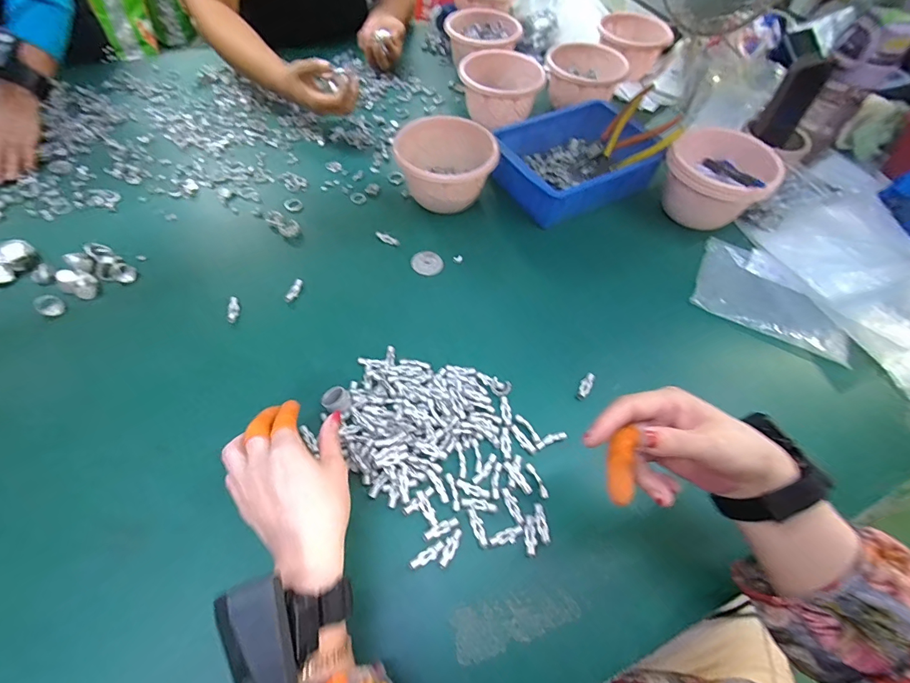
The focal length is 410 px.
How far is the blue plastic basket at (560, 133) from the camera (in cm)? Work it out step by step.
Edges: (521, 208), (664, 153)
Real size ≈ 25.0 cm
Apparent size = √((664 - 521)² + (208 - 153)²) = 153 px
Depth = focal length × real size / apparent size = 410 × 25.0 / 153 = 67.0 cm
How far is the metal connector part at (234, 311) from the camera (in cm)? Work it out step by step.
Edges: (235, 296), (233, 324)
Real size ≈ 3.5 cm
Apparent size = √((235 - 233)² + (324 - 296)²) = 28 px
Depth = focal length × real size / apparent size = 410 × 3.5 / 28 = 51.2 cm
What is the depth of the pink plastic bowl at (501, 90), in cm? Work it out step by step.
Edges: (458, 75), (546, 75)
Real size ≈ 16.5 cm
Apparent size = 546 - 458 = 88 px
Depth = focal length × real size / apparent size = 410 × 16.5 / 88 = 76.9 cm
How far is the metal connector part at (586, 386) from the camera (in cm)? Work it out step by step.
Edges: (590, 372), (581, 400)
Real size ≈ 3.5 cm
Apparent size = √((590 - 581)² + (400 - 372)²) = 29 px
Depth = focal length × real size / apparent size = 410 × 3.5 / 29 = 49.5 cm
